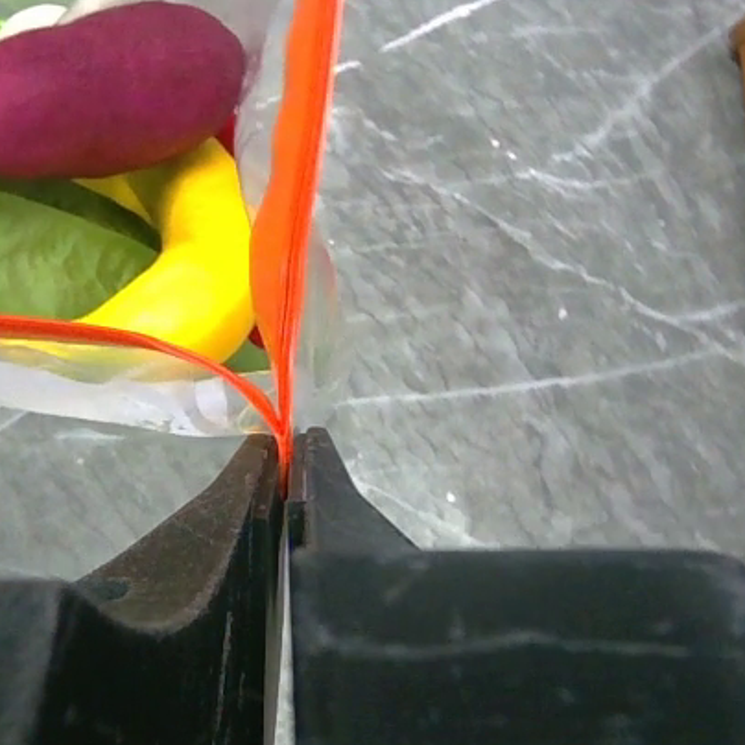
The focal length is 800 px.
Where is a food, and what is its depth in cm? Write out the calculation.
Pixel: (98, 94)
Opposite edges: (57, 27), (99, 176)
Span in the image = sqrt((99 - 57)**2 + (176 - 27)**2) = 155 px
Physical span ~ 4.0 cm
Depth = focal length * physical span / span in the image = 800 * 4.0 / 155 = 20.6 cm
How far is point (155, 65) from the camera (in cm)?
22.1
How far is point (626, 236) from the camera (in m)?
0.413
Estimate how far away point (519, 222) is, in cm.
40.5
